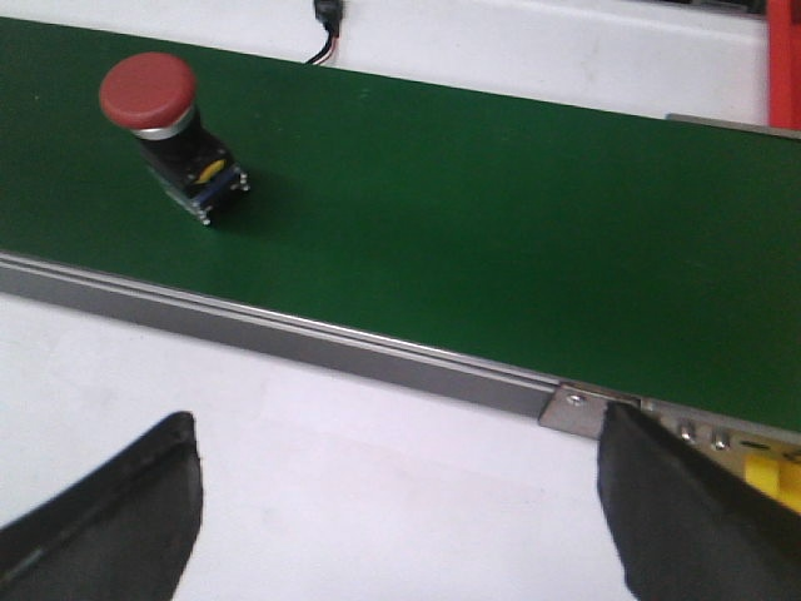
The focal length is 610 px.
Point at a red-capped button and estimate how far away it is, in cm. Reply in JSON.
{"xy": [148, 88], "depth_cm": 22.7}
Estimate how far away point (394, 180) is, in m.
0.310
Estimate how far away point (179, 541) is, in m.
0.101
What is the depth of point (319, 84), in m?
0.338
